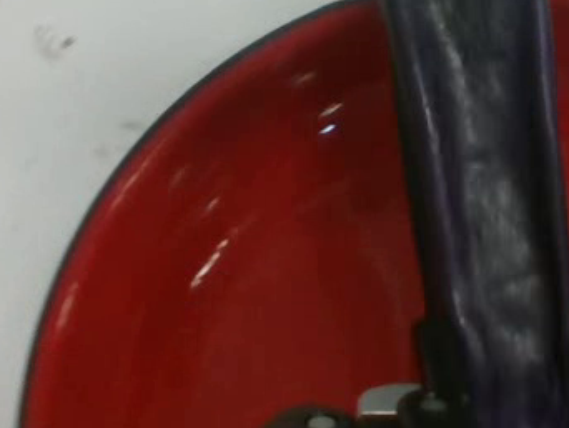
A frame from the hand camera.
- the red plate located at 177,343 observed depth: 286 mm
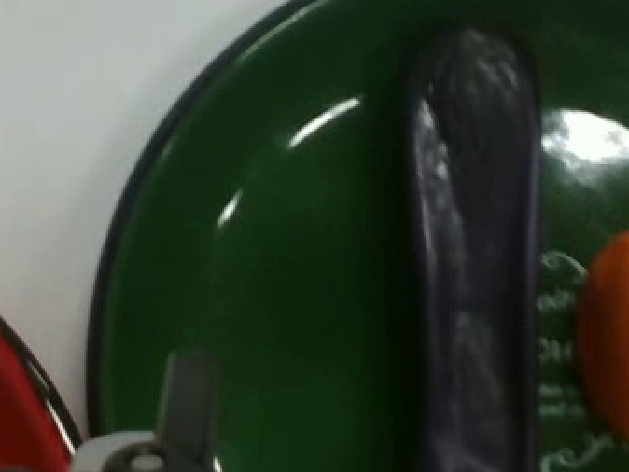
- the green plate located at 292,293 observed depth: 315 mm
